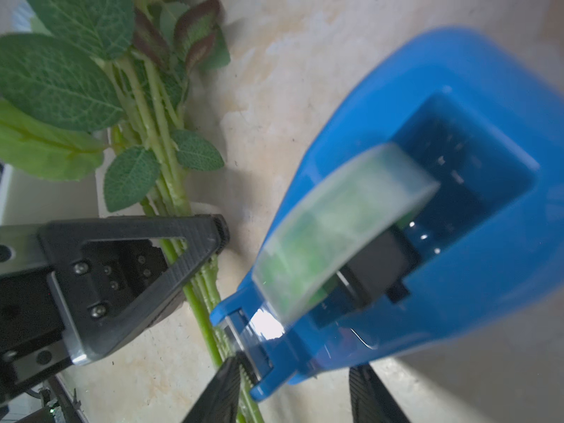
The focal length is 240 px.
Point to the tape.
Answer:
(339,227)

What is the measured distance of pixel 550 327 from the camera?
0.219ft

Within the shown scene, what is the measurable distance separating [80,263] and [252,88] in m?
0.116

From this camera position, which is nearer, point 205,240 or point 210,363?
point 205,240

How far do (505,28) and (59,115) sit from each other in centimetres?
16.9

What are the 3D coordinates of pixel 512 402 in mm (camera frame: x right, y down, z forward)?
(78, 60, 73)

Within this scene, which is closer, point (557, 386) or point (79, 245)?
point (557, 386)

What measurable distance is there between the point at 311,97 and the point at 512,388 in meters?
0.127

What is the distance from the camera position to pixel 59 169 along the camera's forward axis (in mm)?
118

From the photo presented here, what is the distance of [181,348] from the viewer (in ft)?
0.634

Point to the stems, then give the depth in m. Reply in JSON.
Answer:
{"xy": [159, 146], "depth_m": 0.126}

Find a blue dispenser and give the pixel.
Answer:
(511, 220)

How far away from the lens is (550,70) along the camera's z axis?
0.209 ft

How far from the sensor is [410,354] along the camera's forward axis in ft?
0.300

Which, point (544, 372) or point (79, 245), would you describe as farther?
point (79, 245)

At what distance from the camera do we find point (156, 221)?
0.391 feet

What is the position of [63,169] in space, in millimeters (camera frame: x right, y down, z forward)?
(-102, -18, 119)

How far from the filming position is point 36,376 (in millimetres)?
107

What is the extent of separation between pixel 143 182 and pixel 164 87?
4.9 cm

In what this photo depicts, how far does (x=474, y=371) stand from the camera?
7.9 centimetres
